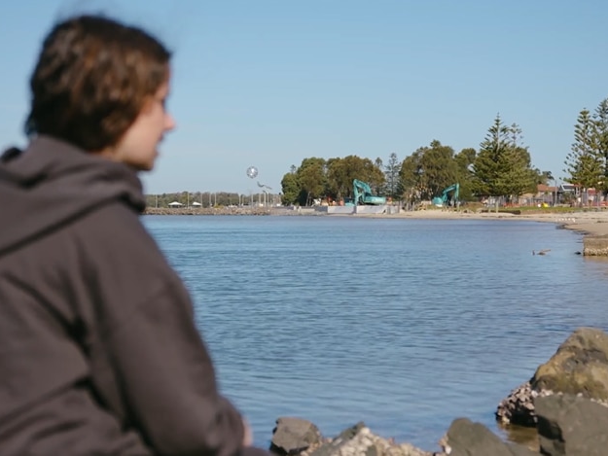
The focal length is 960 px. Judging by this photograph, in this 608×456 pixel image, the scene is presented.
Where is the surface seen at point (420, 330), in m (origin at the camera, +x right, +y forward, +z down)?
(1.65, 13.54, 1.45)

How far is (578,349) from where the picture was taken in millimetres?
7468

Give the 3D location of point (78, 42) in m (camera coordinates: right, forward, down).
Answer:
(-0.35, 1.50, -0.29)

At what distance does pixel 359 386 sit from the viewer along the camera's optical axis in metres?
8.93

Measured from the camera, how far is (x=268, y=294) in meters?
20.6

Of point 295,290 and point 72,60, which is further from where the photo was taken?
point 295,290

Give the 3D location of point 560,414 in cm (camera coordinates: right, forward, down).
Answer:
(149, 552, 108)

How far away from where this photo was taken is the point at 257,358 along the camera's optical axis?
434 inches

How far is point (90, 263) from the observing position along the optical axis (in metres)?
1.39

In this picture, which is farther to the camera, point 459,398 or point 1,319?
point 459,398

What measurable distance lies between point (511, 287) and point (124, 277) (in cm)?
2042

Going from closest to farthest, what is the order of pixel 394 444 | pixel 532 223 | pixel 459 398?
pixel 394 444, pixel 459 398, pixel 532 223

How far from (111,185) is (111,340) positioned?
0.23m

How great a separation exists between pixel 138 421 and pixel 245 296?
1885cm

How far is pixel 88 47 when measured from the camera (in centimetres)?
150

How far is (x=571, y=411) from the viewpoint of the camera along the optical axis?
18.1 ft

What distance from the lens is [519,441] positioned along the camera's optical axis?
6.65 m

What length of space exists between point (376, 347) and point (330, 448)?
658 cm

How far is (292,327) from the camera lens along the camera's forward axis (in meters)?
14.5

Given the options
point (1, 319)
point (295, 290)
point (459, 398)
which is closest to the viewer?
point (1, 319)

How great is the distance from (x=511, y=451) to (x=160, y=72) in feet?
13.8

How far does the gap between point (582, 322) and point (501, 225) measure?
6083 cm

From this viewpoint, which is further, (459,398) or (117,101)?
(459,398)
